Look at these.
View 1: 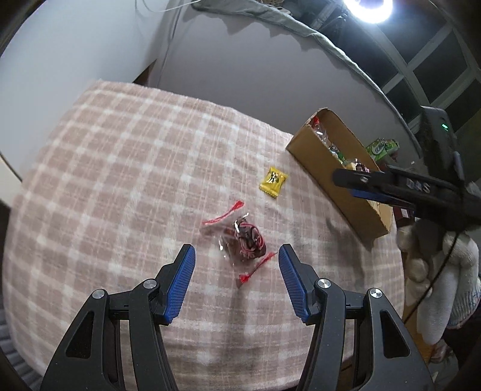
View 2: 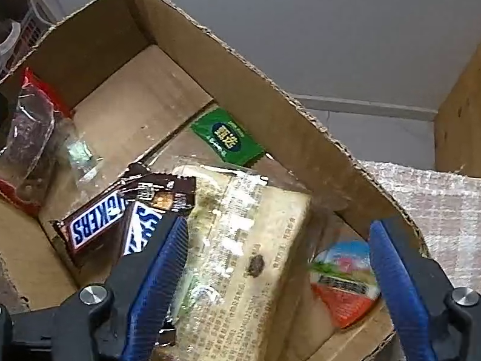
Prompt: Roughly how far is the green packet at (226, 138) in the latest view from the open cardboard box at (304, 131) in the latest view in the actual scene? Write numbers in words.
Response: seven centimetres

